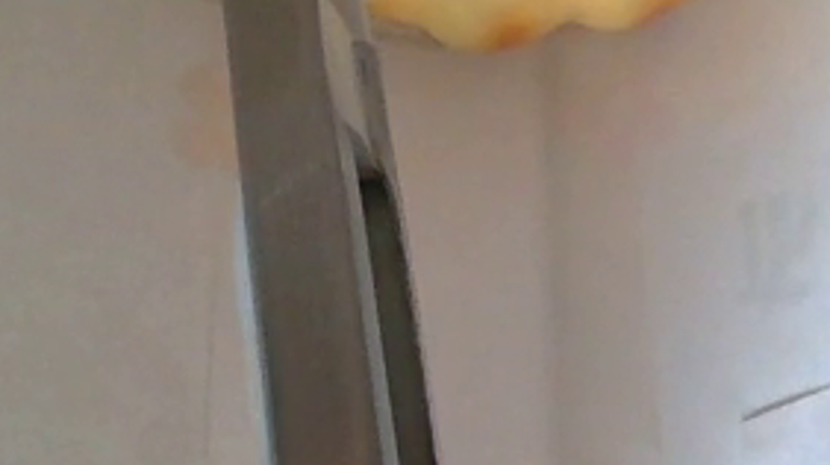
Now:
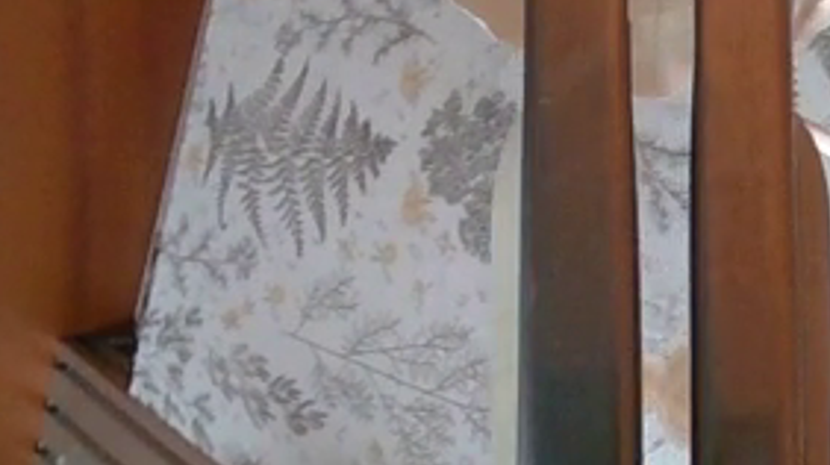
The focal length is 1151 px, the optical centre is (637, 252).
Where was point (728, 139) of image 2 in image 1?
moved
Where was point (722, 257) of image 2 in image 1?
moved
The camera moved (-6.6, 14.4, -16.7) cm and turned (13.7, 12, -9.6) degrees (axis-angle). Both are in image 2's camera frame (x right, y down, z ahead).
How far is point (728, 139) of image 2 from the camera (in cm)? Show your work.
In image 1: it moved, so can't triangulate
Depth by eye ≈ 8.3 cm
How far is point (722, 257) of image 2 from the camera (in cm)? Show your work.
In image 1: it moved, so can't triangulate
Depth by eye ≈ 8.1 cm
